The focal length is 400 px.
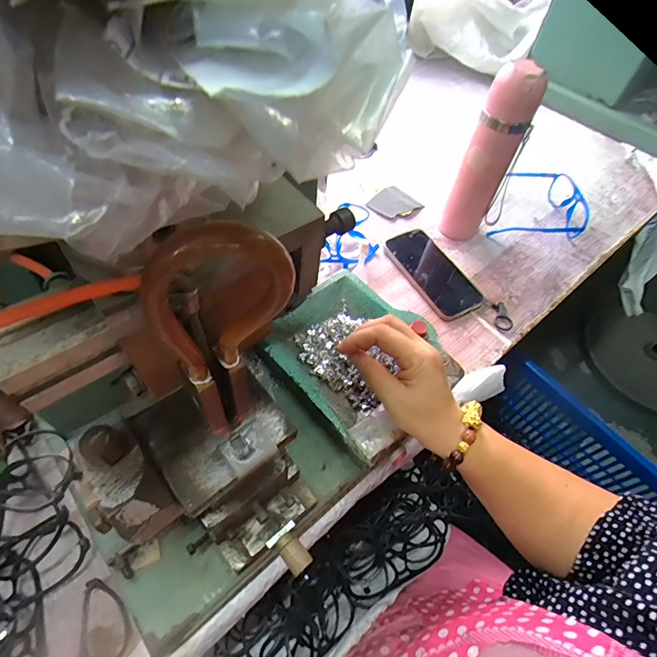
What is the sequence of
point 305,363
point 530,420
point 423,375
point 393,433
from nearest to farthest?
point 423,375, point 393,433, point 305,363, point 530,420

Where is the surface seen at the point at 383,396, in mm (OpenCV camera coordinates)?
(48, 60, 349)

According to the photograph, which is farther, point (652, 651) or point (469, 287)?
point (469, 287)

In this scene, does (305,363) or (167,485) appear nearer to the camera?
(167,485)

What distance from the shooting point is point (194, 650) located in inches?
12.88

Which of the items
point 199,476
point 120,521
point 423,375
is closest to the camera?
point 120,521

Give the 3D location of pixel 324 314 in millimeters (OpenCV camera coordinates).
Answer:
(-4, -17, 457)

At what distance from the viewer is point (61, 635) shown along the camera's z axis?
320mm

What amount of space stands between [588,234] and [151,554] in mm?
765

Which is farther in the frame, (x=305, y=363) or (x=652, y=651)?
(x=305, y=363)

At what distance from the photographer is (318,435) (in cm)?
39.3

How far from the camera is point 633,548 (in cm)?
30.5

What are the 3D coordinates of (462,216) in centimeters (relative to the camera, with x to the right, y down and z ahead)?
(20.9, -17.4, 61.5)

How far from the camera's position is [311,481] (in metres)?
0.367

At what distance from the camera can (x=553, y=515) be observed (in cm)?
32.5

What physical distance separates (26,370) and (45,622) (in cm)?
32.2

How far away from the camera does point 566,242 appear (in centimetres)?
65.7

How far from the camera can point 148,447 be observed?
236mm

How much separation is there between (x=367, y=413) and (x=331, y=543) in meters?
0.224

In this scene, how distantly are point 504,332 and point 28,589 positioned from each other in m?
0.576

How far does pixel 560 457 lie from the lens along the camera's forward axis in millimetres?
989

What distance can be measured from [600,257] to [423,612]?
0.579 metres

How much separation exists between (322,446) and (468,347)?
0.826ft
